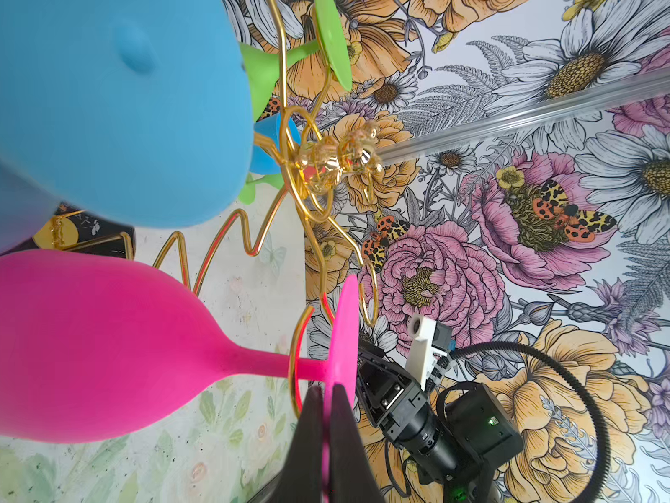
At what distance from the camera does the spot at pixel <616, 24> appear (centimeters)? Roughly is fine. 52 centimeters
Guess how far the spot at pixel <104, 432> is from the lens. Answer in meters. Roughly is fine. 0.11 meters
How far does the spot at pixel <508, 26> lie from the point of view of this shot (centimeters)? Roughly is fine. 51 centimeters
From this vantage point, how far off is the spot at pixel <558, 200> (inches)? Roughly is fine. 27 inches
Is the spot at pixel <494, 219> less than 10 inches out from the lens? no
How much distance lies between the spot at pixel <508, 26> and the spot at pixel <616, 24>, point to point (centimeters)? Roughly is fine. 20 centimeters
